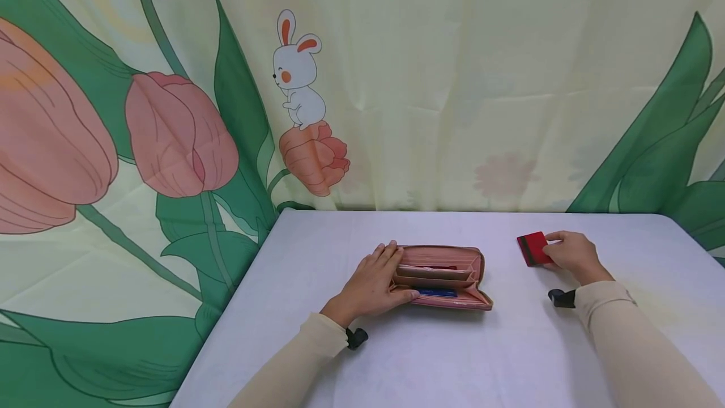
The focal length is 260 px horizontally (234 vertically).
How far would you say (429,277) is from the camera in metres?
0.522

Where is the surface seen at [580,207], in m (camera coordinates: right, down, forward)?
(0.573, 0.009, 0.684)

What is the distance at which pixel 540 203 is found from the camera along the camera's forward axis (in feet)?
2.310

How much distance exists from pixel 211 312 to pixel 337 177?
1.561 feet

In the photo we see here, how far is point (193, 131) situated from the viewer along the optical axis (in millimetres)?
554

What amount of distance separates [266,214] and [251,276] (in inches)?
7.65

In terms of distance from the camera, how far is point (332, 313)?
429 mm

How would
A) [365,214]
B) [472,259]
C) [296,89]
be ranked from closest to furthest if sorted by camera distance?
[472,259] < [296,89] < [365,214]

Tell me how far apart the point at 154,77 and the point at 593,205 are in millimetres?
1021

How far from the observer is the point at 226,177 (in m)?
0.629

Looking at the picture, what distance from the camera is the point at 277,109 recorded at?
1.934 feet

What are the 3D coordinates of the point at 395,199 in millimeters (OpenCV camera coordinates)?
(106, -14, 775)

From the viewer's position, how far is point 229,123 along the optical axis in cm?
62.5

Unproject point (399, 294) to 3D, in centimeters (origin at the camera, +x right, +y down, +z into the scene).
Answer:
(7.2, 17.5, 46.4)

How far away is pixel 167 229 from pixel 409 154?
55.3 cm

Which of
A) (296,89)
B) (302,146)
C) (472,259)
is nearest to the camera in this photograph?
(472,259)

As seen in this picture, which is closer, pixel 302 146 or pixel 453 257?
pixel 453 257

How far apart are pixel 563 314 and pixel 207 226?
742 millimetres

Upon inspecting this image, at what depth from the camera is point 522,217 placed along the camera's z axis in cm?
68.3

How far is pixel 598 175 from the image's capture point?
61.2 centimetres

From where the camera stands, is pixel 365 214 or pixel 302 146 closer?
pixel 302 146

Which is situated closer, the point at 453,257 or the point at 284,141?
the point at 453,257

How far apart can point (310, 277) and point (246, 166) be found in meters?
0.351
